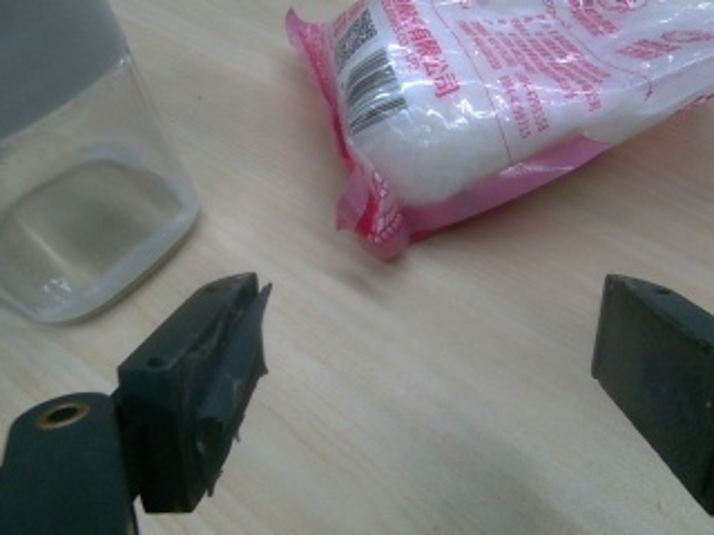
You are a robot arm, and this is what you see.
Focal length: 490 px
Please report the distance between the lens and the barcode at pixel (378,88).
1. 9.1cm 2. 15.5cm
2
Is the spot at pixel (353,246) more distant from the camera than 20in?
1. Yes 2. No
2
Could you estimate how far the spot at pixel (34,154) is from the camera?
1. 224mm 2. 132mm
1
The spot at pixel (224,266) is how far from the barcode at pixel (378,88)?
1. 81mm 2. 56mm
1
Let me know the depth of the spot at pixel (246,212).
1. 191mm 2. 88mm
1
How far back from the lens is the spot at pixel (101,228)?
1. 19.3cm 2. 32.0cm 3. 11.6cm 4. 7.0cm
1
